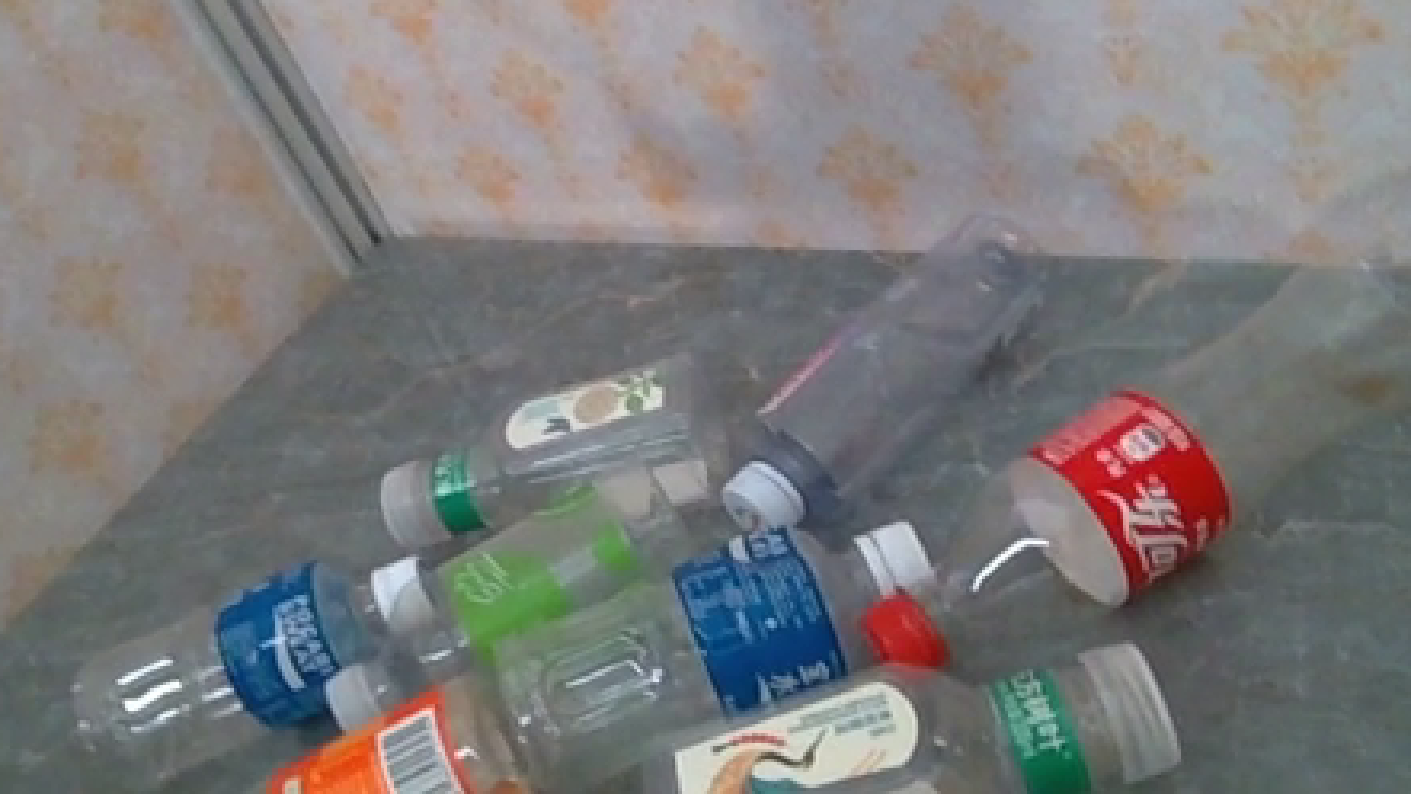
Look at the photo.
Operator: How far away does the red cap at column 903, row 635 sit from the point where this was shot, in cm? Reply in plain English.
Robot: Roughly 42.4 centimetres from the viewpoint.
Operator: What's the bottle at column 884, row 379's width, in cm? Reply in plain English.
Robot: Around 5.8 centimetres, I'd say.
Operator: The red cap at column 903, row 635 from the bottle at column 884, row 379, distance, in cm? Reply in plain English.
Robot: I get 13.9 centimetres.
